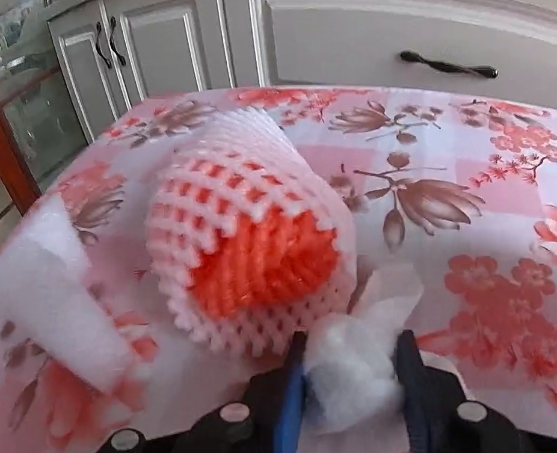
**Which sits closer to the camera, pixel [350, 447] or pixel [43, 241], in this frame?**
Pixel [350, 447] is nearer the lens.

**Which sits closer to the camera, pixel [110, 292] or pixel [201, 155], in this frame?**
Pixel [201, 155] is nearer the lens.

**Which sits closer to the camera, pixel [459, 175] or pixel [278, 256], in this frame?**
Pixel [278, 256] is nearer the lens.

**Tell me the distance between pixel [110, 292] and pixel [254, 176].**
The distance is about 12.1 centimeters.

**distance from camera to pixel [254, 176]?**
Close to 12.7 centimeters.

